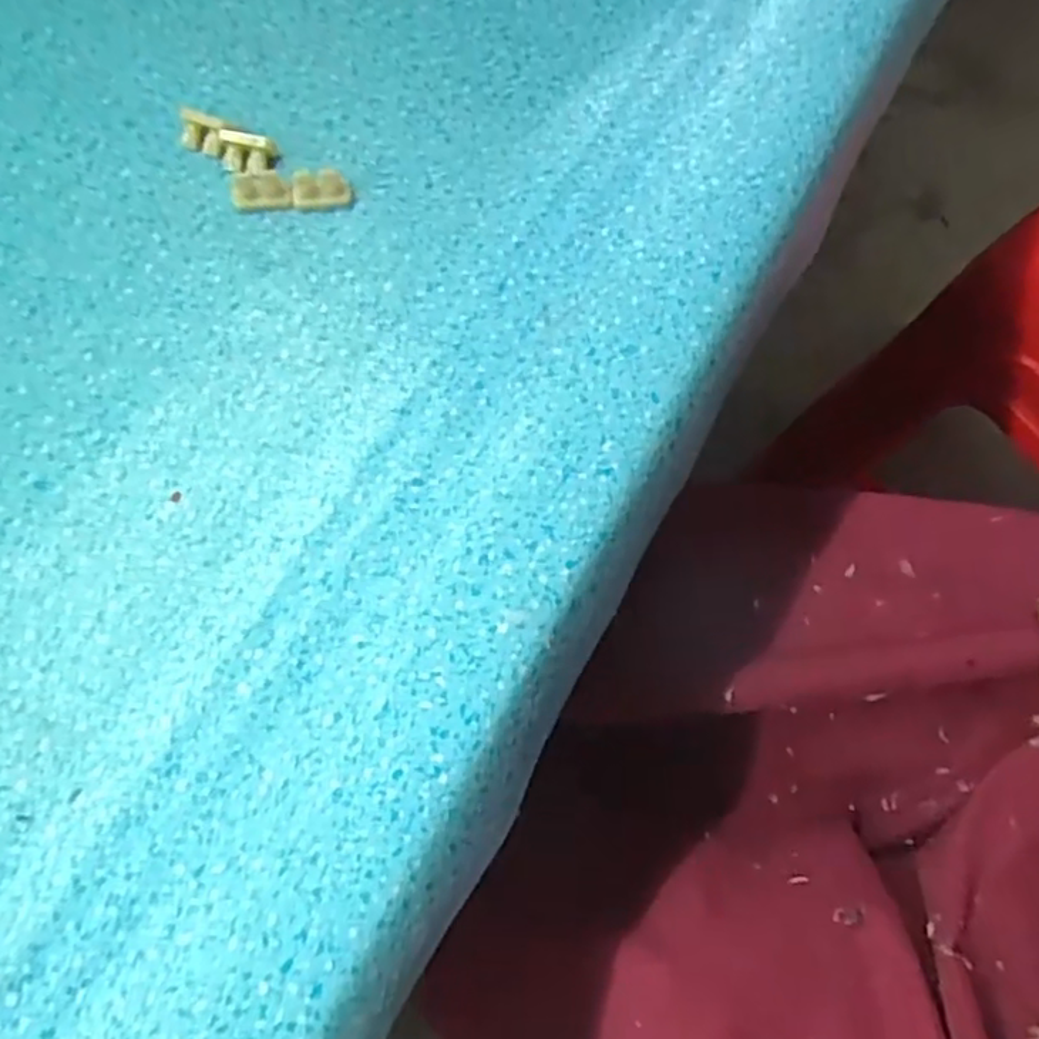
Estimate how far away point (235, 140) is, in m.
0.26
